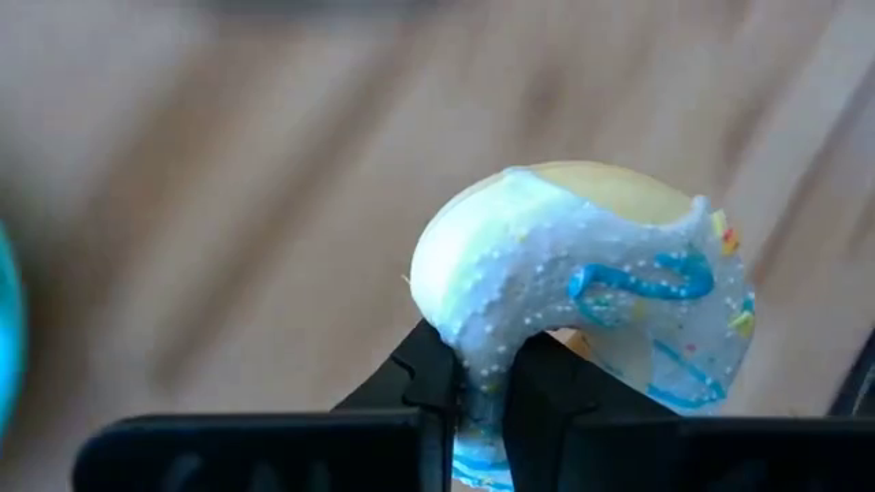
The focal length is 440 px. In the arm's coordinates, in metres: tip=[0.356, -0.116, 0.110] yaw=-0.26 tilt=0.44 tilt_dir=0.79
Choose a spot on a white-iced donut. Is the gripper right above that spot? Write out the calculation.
White-iced donut: pixel (581, 279)
Going straight down, the gripper lands at: (411, 295)
Error right in the image ≈ 0.007 m
Error up in the image ≈ 0.013 m
Image right, in the arm's axes = (cos(yaw), sin(yaw)) = (cos(-0.26), sin(-0.26)) = (0.966, -0.257)
Image up, in the arm's axes = (-sin(yaw), cos(yaw)) = (0.257, 0.966)
Move = error right · image right + error up · image up = 0.007 · (0.966, -0.257) + 0.013 · (0.257, 0.966) = (0.010, 0.011) m
Goal = tip + move = (0.356, -0.116) + (0.010, 0.011) = (0.366, -0.105) m
Distance to move = √(0.010² + 0.011²) = 0.015 m
Lined up (within 0.02 m)? 0.015 < 0.02, so yes
